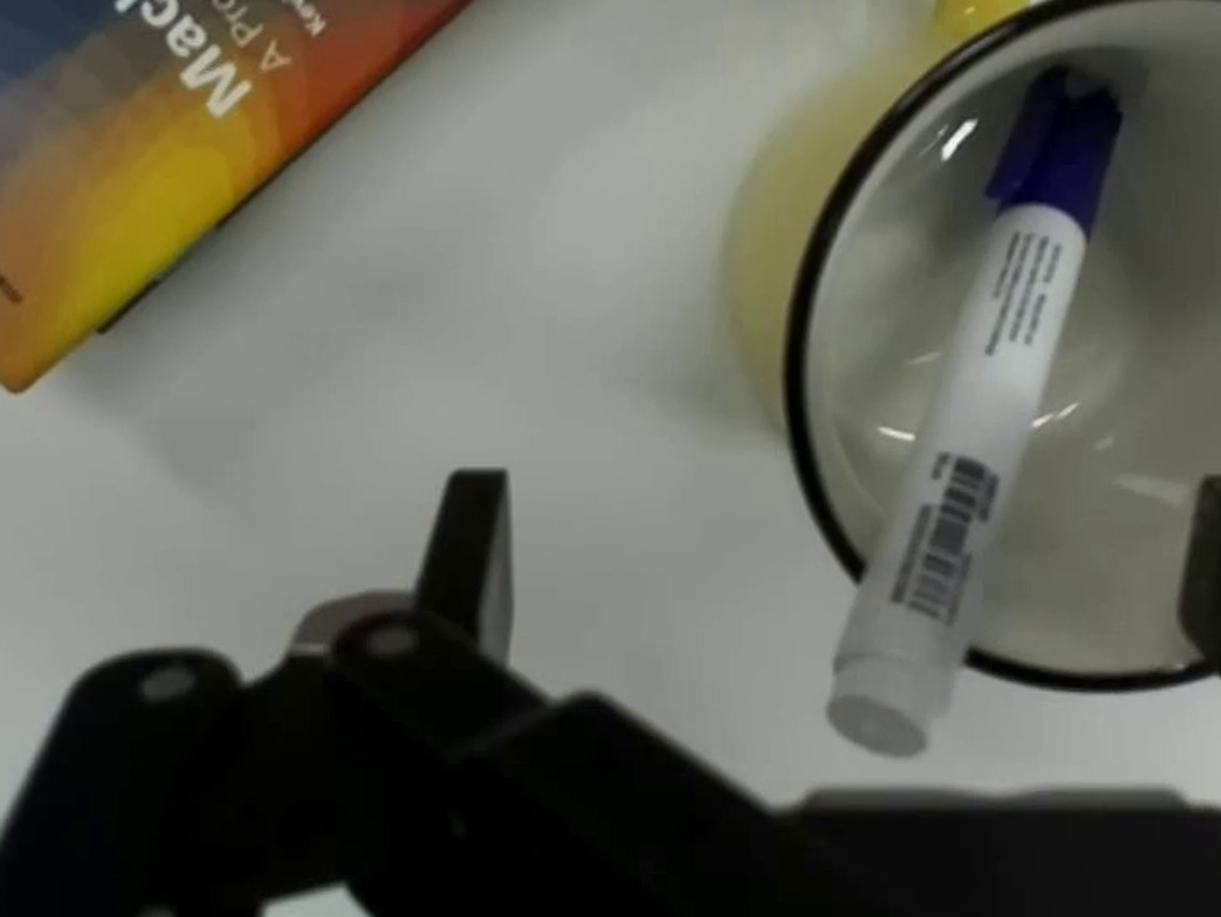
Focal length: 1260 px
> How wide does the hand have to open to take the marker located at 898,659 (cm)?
1.4 centimeters
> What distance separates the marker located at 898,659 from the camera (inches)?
5.8 inches
